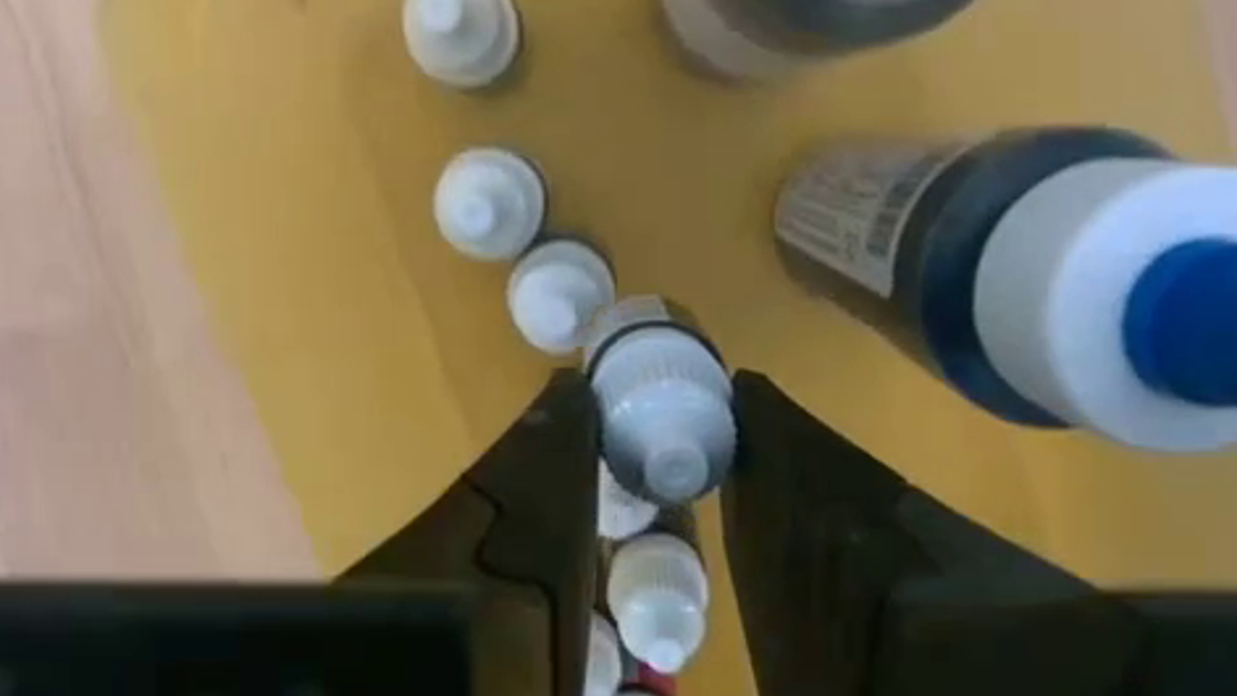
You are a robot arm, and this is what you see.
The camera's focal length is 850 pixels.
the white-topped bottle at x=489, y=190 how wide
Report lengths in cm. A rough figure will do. Approx. 2 cm.
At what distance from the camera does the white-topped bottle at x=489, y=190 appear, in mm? Approx. 131 mm.
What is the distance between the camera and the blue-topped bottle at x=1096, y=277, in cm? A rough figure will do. Approx. 8 cm.
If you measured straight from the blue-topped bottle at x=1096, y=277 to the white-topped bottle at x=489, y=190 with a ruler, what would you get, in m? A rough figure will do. Approx. 0.08 m.
